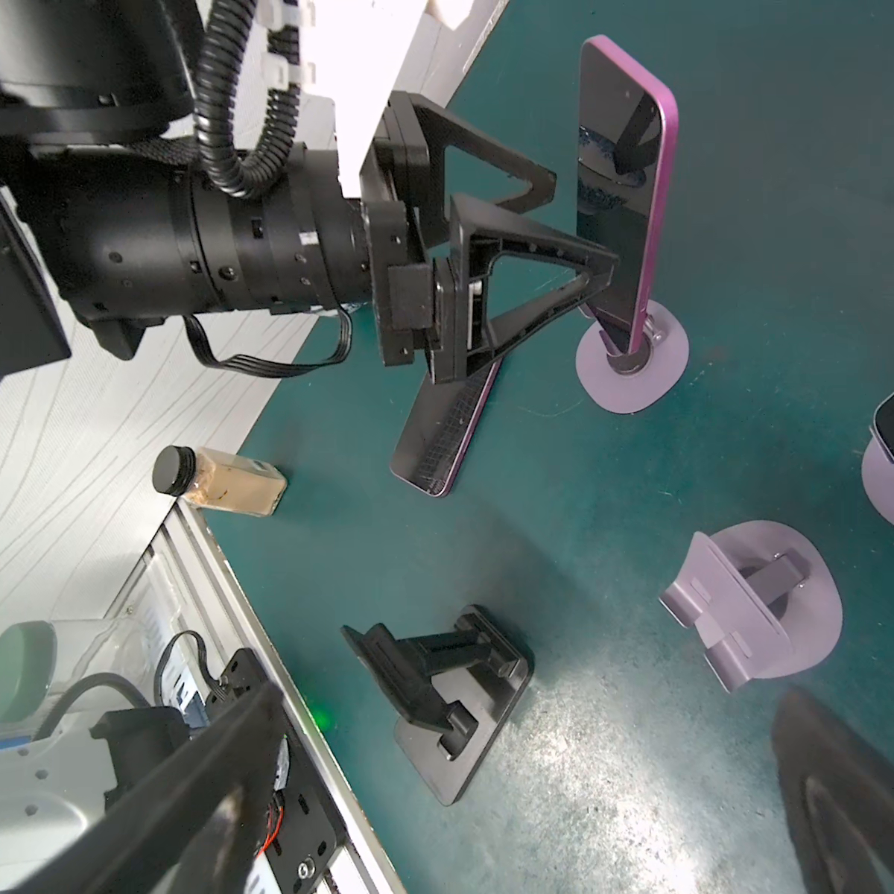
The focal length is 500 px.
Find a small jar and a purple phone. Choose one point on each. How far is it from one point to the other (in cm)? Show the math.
Small jar: at (214, 479), depth ≈ 46.9 cm
Purple phone: at (627, 103), depth ≈ 21.5 cm
Difference in the image plane ≈ 37.2 cm
Depth difference = 46.9 - 21.5 = 25.4 cm
Total distance = √(difference in the image plane² + depth difference²) = √(37.2² + 25.4²) = 45.0 cm
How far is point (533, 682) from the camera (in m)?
0.359
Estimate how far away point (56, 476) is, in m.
0.520
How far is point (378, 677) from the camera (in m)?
0.268
